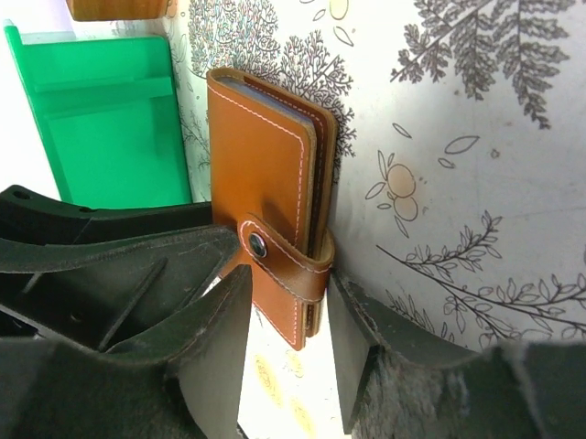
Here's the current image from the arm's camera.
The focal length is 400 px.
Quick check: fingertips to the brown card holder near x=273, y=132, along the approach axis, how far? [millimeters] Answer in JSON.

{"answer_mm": 27}

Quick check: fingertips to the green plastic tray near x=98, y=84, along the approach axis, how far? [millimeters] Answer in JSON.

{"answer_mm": 110}

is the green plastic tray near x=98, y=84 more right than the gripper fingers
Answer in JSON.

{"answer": false}

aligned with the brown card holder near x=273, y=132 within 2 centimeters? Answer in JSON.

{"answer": false}

